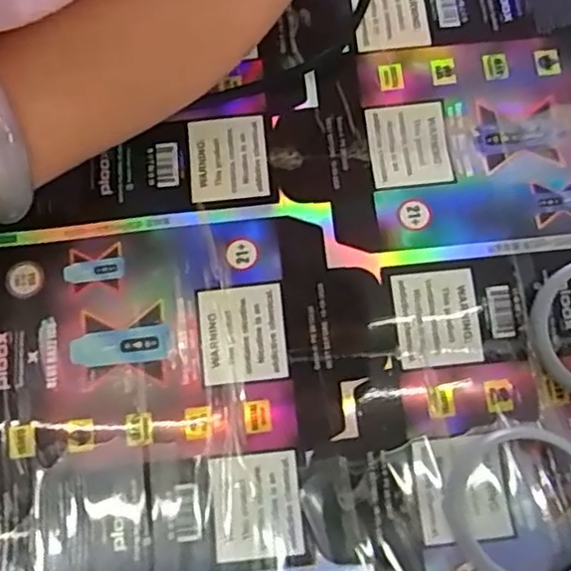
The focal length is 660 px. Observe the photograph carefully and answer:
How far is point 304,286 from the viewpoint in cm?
27.2

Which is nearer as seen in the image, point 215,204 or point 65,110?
point 65,110

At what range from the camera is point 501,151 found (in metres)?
0.284

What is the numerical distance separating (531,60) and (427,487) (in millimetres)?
197

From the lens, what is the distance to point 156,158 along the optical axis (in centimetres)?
29.3

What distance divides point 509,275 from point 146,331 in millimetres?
152

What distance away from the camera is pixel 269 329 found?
0.886 ft

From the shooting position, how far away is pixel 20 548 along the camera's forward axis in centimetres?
25.9

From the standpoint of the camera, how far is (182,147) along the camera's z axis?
29.4cm

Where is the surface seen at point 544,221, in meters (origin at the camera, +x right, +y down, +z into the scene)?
(0.110, -0.027, 0.274)

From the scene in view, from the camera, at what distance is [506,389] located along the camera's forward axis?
0.856 feet

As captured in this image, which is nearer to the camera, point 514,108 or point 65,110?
point 65,110

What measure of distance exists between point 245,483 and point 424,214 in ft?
0.435

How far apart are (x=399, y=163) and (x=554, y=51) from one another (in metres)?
0.090

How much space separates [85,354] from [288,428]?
90mm

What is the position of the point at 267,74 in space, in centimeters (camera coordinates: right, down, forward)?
(-0.8, -9.7, 30.0)

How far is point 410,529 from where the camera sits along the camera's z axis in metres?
0.252

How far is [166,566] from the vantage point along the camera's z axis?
0.832 ft

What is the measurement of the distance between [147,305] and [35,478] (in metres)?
0.081

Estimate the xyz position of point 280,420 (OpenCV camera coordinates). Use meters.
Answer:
(-0.002, 0.054, 0.263)

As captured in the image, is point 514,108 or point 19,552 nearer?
point 19,552
